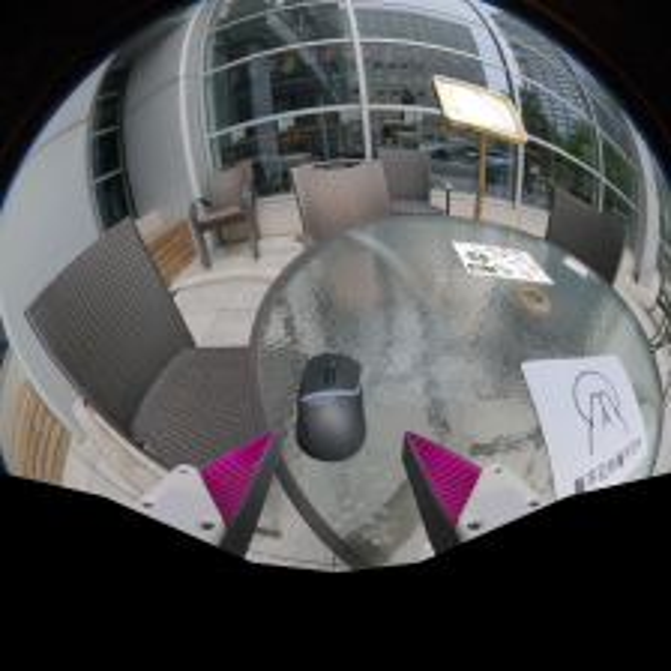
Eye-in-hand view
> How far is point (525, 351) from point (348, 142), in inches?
111.9in
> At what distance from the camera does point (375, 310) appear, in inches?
14.6in
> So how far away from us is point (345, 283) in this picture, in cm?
43.1cm
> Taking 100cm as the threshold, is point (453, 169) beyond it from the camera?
Yes
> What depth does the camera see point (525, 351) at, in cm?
28.1cm
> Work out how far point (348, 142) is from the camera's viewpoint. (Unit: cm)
222.9cm
